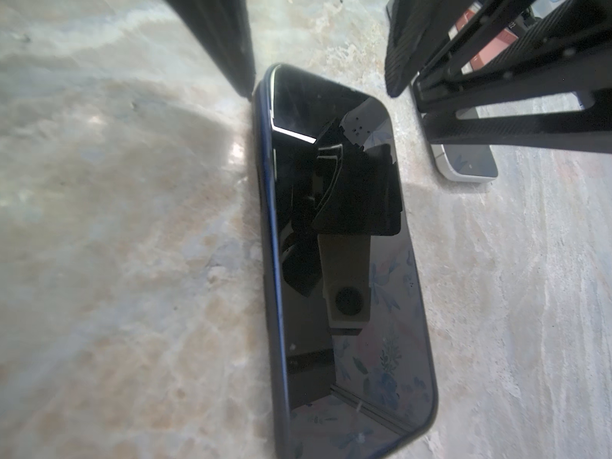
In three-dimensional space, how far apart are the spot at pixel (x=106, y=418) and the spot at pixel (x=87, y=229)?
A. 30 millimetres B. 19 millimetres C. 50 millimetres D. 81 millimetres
C
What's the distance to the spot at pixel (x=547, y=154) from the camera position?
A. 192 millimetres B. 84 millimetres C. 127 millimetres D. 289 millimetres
D
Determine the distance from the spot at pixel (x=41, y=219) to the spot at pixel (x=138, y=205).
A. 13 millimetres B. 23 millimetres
B
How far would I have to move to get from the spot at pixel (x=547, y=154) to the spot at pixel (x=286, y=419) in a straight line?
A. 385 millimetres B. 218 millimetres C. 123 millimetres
A
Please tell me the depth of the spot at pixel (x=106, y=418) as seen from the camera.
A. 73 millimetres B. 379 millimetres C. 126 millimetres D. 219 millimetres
A
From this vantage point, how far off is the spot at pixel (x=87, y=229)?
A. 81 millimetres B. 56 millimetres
A
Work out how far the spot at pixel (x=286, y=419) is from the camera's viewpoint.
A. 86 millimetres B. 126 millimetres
A
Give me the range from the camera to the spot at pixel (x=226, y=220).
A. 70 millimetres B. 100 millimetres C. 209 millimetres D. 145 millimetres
B
